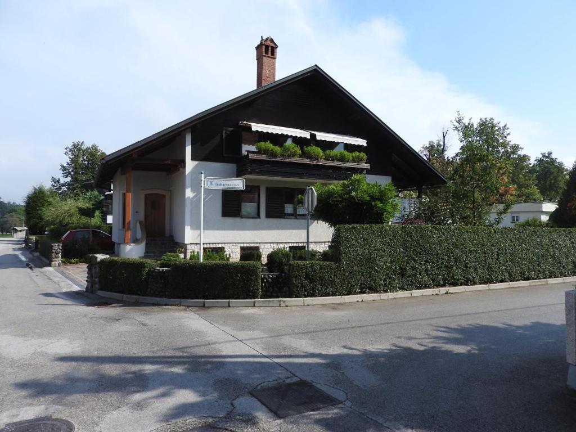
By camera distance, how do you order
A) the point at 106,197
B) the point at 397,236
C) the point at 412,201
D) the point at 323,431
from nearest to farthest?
the point at 323,431, the point at 397,236, the point at 412,201, the point at 106,197

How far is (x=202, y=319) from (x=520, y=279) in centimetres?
1188

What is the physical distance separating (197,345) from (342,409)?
121 inches

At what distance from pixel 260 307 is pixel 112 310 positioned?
11.3ft

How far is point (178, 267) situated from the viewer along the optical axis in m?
10.1

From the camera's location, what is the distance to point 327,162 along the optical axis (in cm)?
1738

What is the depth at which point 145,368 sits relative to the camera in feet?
17.9

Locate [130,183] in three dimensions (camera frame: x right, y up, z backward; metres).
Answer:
(-6.45, 1.35, -16.48)

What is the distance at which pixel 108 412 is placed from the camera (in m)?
4.18

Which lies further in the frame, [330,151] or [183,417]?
[330,151]

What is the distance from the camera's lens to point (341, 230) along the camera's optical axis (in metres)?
11.0

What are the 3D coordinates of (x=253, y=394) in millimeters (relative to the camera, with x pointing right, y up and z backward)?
(-398, -2052, -4621)

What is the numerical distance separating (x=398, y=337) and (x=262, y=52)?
1683cm

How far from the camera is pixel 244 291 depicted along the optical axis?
998 cm

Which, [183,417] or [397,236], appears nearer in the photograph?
[183,417]

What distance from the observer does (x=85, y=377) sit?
16.8ft

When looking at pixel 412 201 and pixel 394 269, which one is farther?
pixel 412 201

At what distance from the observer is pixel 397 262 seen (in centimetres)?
1175

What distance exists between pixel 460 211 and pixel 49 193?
157ft

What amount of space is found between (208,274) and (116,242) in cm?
1165

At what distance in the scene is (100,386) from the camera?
15.9 ft

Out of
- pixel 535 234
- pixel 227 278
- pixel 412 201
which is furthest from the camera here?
pixel 412 201

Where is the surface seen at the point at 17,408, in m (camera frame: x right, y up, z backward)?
(-2.86, -2.03, -4.24)
